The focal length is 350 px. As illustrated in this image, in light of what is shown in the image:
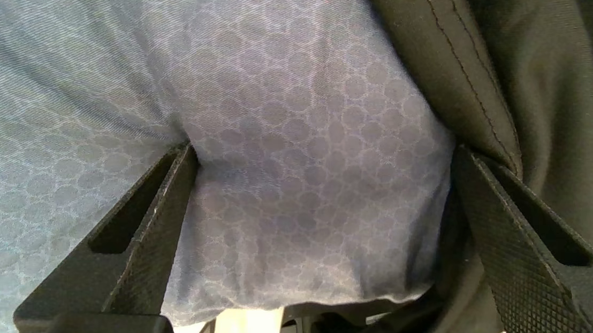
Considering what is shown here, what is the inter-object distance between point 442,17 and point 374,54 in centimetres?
2.3

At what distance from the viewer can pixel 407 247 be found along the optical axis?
0.317 feet

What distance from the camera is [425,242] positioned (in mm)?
95

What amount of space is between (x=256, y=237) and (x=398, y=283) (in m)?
0.04

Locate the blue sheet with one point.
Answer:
(288, 129)

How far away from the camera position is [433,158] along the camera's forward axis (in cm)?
8.6

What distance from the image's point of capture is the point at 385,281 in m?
0.10

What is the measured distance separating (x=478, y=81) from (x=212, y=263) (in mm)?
100

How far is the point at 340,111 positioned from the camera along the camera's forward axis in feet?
0.37

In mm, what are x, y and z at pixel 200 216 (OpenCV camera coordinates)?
(-24, 12, 86)

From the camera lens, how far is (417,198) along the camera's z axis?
0.09m

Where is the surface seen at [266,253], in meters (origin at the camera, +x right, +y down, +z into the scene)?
(-0.008, 0.023, 0.091)

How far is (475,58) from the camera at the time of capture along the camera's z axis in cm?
11.2

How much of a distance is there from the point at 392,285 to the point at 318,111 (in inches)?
2.23

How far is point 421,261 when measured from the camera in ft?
0.32
